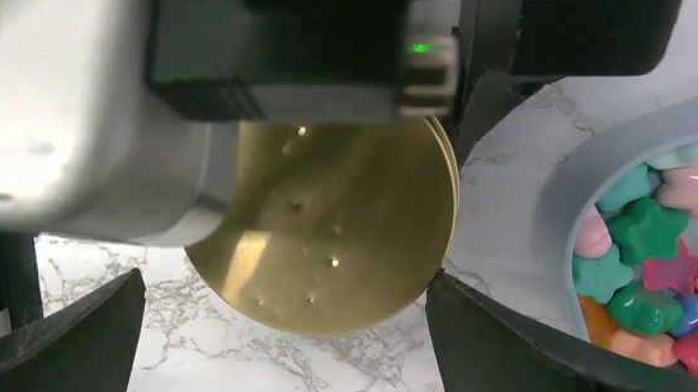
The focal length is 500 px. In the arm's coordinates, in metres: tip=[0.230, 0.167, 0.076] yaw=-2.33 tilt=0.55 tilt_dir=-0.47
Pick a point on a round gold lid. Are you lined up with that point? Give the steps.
Round gold lid: pixel (333, 236)
Going straight down, the gripper lands at: (283, 286)
Error right in the image ≈ 0.015 m
Error up in the image ≈ 0.017 m
Image right, in the arm's axes = (cos(yaw), sin(yaw)) = (cos(-2.33), sin(-2.33)) = (-0.688, -0.725)
Image up, in the arm's axes = (-sin(yaw), cos(yaw)) = (0.725, -0.688)
Move = error right * image right + error up * image up = 0.015 * (-0.688, -0.725) + 0.017 * (0.725, -0.688) = (0.002, -0.023) m
Target = tip + move = (0.230, 0.167) + (0.002, -0.023) = (0.232, 0.144) m
Distance to move = sqrt(0.002^2 + (-0.023)^2) = 0.023 m
Lined up (within 0.02 m)? 0.023 >= 0.02, so no
